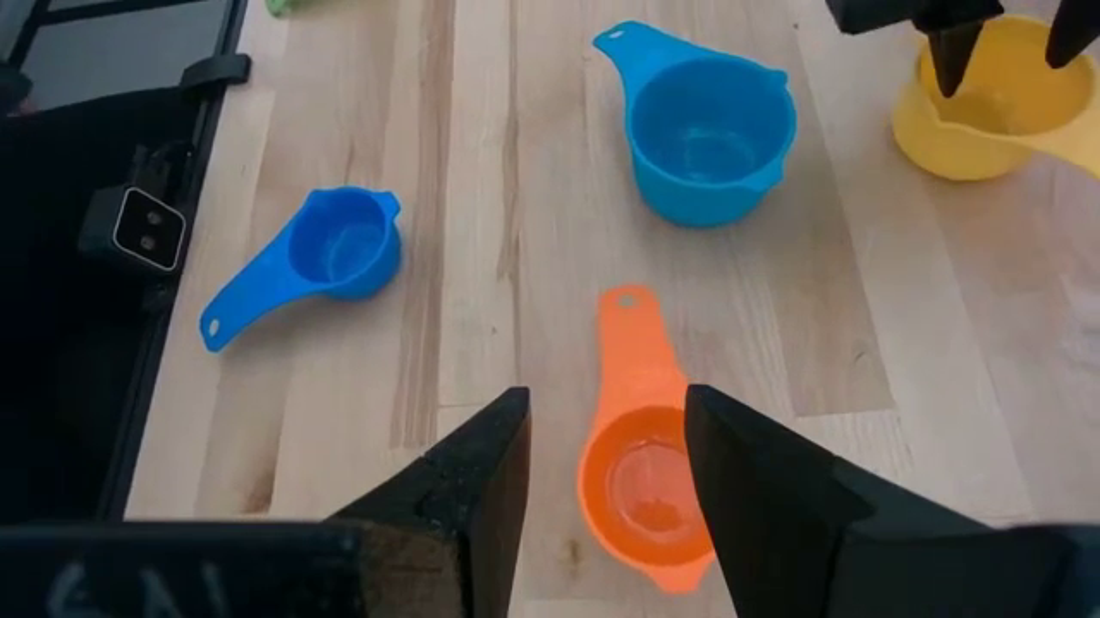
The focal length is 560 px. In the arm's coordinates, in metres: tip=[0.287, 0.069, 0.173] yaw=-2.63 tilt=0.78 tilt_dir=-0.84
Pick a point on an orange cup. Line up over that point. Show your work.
Orange cup: pixel (636, 488)
Where the gripper would land: (649, 487)
Gap right in the image ≈ -0.006 m
Gap up in the image ≈ -0.001 m
Image right, in the arm's axes = (cos(yaw), sin(yaw)) = (cos(-2.63), sin(-2.63)) = (-0.872, -0.490)
Image up, in the arm's axes = (-sin(yaw), cos(yaw)) = (0.490, -0.872)
Move = gap right × image right + gap up × image up = -0.006 × (-0.872, -0.490) + (-0.001) × (0.490, -0.872) = (0.005, 0.004) m
Target = tip + move = (0.287, 0.069) + (0.005, 0.004) = (0.292, 0.073) m
Length of the move = √(0.005² + 0.004²) = 0.006 m
Already lined up (within 0.02 m)? 0.006 < 0.02, so yes
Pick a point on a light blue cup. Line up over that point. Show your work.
Light blue cup: pixel (712, 121)
Where the gripper would land: (649, 487)
Gap right in the image ≈ 0.049 m
Gap up in the image ≈ 0.201 m
Image right, in the arm's axes = (cos(yaw), sin(yaw)) = (cos(-2.63), sin(-2.63)) = (-0.872, -0.490)
Image up, in the arm's axes = (-sin(yaw), cos(yaw)) = (0.490, -0.872)
Move = gap right × image right + gap up × image up = 0.049 × (-0.872, -0.490) + 0.201 × (0.490, -0.872) = (0.056, -0.199) m
Target = tip + move = (0.287, 0.069) + (0.056, -0.199) = (0.343, -0.130) m
Length of the move = √(0.056² + (-0.199)²) = 0.207 m
Already lined up (within 0.02 m)? 0.207 ≥ 0.02, so no
